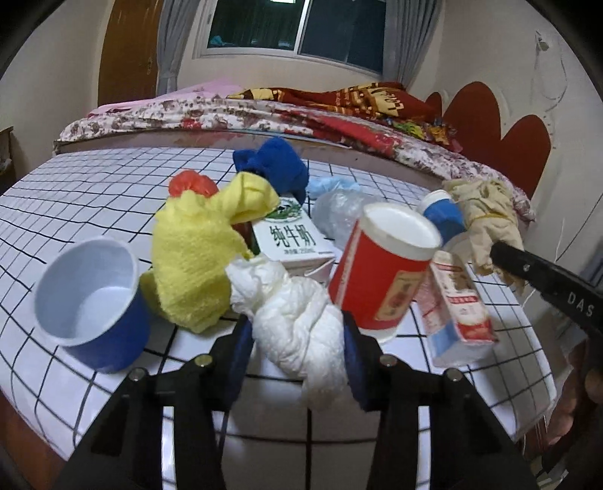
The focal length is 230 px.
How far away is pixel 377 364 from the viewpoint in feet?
0.242

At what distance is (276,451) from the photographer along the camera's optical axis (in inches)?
3.46

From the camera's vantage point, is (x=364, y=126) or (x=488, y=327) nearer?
(x=488, y=327)

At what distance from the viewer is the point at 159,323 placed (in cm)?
13.4

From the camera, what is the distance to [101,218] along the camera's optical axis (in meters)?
0.208

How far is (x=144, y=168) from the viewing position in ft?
1.091

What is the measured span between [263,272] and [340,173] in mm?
372

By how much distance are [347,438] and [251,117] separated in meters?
0.593

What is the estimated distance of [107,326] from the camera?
76 millimetres

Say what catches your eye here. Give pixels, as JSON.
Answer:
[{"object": "table", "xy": [75, 196]}]

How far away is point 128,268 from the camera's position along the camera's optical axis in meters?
0.122

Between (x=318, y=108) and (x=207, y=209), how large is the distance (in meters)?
1.247

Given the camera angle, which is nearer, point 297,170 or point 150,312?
point 150,312

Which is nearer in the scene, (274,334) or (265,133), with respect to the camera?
(274,334)

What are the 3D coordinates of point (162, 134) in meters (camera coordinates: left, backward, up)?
(0.341, -0.460, 0.314)

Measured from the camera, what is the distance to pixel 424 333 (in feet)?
0.530

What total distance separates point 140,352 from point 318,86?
79.94 inches

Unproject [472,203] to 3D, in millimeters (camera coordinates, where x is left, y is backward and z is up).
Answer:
(-151, -150, 45)
